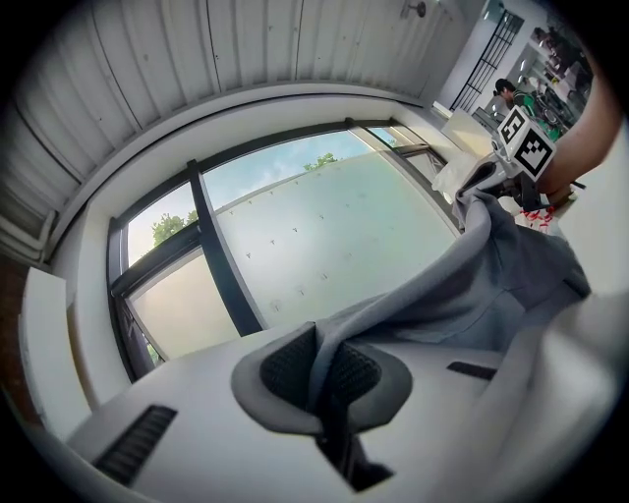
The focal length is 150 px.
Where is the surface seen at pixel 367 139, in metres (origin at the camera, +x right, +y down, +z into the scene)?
(0.560, -1.180, 1.304)

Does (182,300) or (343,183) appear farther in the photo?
(343,183)

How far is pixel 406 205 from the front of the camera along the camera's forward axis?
1.05 metres

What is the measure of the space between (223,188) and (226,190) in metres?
0.04

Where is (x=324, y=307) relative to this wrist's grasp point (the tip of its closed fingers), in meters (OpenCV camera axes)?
(0.047, 0.231, 0.615)

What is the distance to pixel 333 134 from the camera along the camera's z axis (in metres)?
1.30

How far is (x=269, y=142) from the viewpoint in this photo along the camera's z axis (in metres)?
1.09

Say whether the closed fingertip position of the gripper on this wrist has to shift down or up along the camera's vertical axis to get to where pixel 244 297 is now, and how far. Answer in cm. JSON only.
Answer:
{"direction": "down", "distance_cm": 14.6}

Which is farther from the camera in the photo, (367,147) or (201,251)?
(367,147)

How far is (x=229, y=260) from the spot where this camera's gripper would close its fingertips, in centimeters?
69.4

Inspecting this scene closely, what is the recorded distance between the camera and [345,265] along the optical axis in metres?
0.82

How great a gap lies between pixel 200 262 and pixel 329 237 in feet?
2.56

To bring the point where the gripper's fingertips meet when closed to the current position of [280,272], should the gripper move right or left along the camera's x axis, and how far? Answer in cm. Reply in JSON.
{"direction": "left", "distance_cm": 18.1}

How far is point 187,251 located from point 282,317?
657 mm

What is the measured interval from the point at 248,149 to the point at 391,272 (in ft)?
4.65

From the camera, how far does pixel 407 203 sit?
3.483 feet

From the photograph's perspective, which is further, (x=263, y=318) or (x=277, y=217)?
(x=277, y=217)

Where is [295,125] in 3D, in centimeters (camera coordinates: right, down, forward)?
(-17.4, -119.1, 114.6)

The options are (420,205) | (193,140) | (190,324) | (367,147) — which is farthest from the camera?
(367,147)

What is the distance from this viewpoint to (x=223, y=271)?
63.5cm

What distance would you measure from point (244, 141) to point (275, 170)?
1.479 ft

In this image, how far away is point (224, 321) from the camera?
684 mm

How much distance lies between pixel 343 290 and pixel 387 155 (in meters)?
1.36

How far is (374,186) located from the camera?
1.07 meters

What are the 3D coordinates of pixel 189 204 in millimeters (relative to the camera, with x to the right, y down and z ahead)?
(-865, -327, 833)

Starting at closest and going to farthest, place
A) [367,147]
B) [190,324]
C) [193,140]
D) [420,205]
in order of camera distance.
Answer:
[190,324] < [193,140] < [420,205] < [367,147]

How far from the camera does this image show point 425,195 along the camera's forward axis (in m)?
1.12
